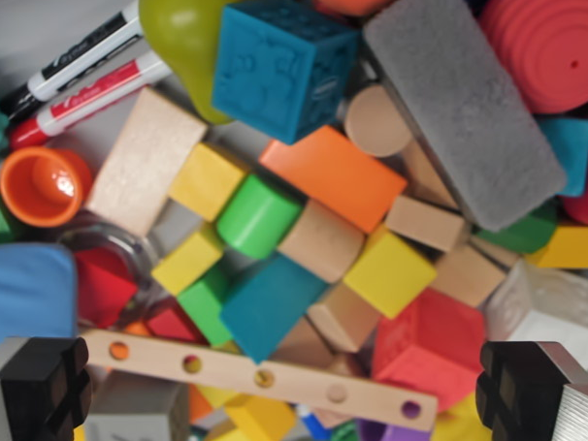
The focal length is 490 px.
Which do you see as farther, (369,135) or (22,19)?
(22,19)

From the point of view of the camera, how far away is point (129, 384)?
34.3 centimetres

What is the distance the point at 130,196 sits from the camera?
0.328 m

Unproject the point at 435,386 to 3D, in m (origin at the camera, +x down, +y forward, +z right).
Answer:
(0.109, 0.320, 0.092)

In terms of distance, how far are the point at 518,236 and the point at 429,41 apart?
5.31 inches

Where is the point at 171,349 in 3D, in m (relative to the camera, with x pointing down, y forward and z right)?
(0.087, 0.335, -0.083)

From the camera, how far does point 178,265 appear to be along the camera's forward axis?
1.053ft

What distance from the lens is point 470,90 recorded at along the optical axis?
0.826 feet

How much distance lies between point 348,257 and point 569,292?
0.482ft

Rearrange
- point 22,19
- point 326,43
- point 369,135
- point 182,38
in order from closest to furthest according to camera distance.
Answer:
point 326,43, point 182,38, point 369,135, point 22,19

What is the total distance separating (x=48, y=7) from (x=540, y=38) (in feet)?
0.954

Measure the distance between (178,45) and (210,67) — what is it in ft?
0.072

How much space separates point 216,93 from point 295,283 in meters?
0.142

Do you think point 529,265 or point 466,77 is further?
point 529,265

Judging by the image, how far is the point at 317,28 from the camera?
0.848ft

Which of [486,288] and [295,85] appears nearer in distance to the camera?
[295,85]

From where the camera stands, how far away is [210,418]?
399mm

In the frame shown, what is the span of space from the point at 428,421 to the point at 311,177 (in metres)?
0.179

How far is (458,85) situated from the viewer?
0.825 ft

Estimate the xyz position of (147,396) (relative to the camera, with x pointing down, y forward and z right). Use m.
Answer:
(0.117, 0.329, -0.097)

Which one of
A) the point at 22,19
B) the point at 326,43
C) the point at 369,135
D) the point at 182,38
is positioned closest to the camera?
the point at 326,43

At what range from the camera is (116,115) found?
1.096ft

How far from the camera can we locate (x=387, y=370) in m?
0.324
